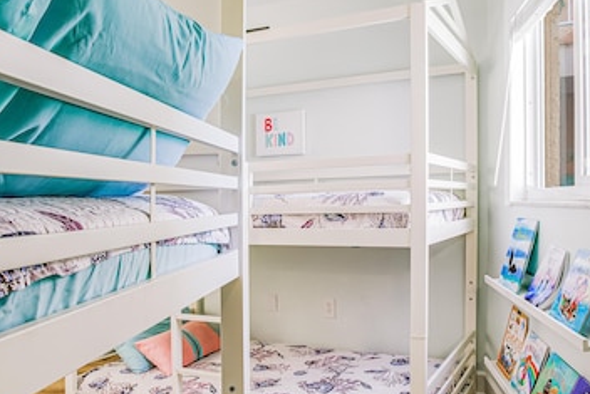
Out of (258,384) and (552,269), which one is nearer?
(552,269)

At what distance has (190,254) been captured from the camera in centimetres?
100

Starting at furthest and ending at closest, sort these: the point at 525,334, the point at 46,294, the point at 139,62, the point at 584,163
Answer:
1. the point at 525,334
2. the point at 584,163
3. the point at 139,62
4. the point at 46,294

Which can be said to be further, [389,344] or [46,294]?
[389,344]

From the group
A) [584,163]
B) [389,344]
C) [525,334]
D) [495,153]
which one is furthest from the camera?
[389,344]

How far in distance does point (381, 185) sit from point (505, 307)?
0.94 m

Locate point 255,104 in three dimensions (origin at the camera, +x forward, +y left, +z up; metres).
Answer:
(2.97, 0.24, 0.61)

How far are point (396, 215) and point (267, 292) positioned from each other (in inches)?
55.9

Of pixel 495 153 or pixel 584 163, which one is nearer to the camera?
pixel 584 163

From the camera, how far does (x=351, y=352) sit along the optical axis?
2.59 meters

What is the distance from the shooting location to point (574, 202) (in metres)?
1.32

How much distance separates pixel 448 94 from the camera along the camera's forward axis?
2.42 meters

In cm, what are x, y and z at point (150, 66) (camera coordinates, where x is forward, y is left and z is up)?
(83, 25, 23)

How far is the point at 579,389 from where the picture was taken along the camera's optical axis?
119 cm

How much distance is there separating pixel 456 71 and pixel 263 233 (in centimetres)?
141

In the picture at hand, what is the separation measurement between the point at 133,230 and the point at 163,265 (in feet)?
0.56

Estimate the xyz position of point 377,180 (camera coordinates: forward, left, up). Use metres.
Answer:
(2.57, -0.51, 0.10)

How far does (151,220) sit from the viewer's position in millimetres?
821

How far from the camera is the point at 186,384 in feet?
6.98

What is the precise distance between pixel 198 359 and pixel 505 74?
6.85 ft

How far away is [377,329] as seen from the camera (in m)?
2.58

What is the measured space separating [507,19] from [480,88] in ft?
1.55

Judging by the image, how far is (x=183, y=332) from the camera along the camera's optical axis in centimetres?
229
